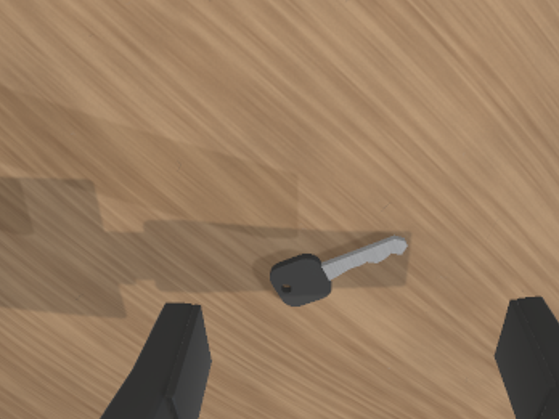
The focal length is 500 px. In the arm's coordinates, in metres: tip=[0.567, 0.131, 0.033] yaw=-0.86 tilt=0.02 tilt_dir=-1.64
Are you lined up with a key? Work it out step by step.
Key: at (318, 273)
Spot straight below the gripper: (350, 266)
Gap right in the picture: about -0.011 m
Gap up in the picture: about -0.002 m
Picture right, in the arm's axes = (cos(yaw), sin(yaw)) = (cos(-0.86), sin(-0.86)) = (0.652, -0.758)
Picture up, in the arm's axes = (-sin(yaw), cos(yaw)) = (0.758, 0.652)
Move = gap right * picture right + gap up * picture up = -0.011 * (0.652, -0.758) + (-0.002) * (0.758, 0.652) = (-0.009, 0.007) m
New position = tip + move = (0.567, 0.131) + (-0.009, 0.007) = (0.558, 0.138) m
Distance to move = sqrt((-0.009)^2 + 0.007^2) = 0.011 m
Lined up (within 0.02 m)? 0.011 < 0.02, so yes
